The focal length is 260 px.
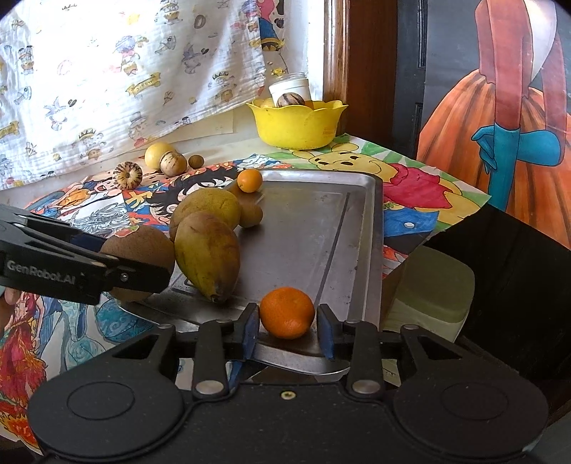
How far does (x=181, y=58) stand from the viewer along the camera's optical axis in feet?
1.349

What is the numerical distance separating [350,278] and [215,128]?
522 millimetres

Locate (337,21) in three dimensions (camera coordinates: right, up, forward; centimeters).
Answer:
(11.8, 54.0, 46.2)

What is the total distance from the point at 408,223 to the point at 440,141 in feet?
1.781

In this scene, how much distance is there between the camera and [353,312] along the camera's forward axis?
0.172 metres

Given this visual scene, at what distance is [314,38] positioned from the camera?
548 mm

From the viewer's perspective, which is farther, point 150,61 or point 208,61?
point 208,61

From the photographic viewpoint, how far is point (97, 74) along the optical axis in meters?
0.315

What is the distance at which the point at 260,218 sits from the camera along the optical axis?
0.932 ft

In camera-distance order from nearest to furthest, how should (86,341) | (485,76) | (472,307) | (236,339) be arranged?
(236,339) < (86,341) < (485,76) < (472,307)

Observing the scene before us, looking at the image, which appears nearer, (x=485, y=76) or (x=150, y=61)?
(x=150, y=61)

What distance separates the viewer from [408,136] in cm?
69.8

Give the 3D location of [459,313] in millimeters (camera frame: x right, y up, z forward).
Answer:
(398, -158, 518)

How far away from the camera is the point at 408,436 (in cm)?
3.9

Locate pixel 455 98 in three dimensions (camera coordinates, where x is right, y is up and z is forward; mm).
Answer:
(443, 392, 526)

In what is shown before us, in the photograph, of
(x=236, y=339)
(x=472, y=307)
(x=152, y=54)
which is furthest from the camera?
(x=472, y=307)

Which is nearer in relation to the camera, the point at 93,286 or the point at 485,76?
the point at 93,286

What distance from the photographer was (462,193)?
1.239 feet

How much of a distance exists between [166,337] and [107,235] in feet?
0.865

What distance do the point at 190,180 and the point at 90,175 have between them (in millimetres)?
265

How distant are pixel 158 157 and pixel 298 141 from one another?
27.5 centimetres

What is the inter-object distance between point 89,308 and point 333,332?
20.5 centimetres

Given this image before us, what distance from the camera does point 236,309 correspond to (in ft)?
0.615
